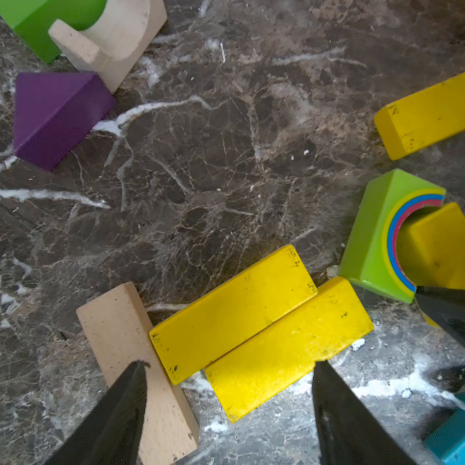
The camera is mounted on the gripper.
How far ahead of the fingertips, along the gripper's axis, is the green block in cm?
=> about 11.6 centimeters
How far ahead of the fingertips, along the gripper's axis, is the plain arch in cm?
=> about 13.0 centimeters
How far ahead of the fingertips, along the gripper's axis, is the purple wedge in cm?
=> about 8.6 centimeters
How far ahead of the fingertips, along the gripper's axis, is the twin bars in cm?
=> about 4.5 centimeters
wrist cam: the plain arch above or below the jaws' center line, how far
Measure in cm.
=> up 11.2 centimeters
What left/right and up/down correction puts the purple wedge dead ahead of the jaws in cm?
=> left 9.0 centimeters, then up 7.0 centimeters
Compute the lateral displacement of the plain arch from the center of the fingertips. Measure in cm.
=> left 6.8 centimeters
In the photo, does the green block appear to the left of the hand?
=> yes
